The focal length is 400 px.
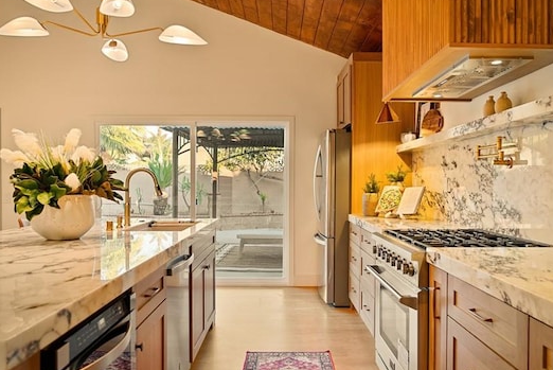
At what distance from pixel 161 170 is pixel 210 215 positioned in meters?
0.85

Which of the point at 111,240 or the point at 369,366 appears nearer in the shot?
the point at 111,240

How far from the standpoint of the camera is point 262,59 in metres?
4.93

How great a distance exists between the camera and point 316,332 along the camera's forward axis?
10.9ft

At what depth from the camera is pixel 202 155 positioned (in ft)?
16.7

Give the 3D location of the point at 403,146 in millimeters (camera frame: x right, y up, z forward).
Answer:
(1200, 360, 3761)

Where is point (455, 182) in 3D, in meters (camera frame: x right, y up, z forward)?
(1.37, 0.02, 3.04)

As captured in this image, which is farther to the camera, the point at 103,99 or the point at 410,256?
the point at 103,99

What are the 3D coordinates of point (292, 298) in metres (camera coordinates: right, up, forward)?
(0.18, -1.26, 4.37)

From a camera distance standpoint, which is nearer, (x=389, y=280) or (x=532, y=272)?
(x=532, y=272)

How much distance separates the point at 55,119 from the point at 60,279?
4.53m

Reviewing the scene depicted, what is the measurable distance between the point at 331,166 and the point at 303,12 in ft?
5.36

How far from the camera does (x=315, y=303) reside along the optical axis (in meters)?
4.17

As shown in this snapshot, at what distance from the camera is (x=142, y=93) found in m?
4.95

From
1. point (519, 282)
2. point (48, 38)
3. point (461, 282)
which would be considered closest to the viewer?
point (519, 282)

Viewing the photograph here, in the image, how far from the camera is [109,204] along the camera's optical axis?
5.12 metres

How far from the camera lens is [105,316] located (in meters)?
1.14

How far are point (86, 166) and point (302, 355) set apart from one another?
1952 millimetres

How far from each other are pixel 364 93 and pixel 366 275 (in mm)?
1814

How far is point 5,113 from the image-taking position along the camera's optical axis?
196 inches

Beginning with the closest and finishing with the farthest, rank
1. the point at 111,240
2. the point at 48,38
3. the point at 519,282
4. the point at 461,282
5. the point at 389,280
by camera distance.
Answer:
1. the point at 519,282
2. the point at 461,282
3. the point at 111,240
4. the point at 389,280
5. the point at 48,38

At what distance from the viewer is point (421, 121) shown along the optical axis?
3.76 m

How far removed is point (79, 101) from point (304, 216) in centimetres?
314
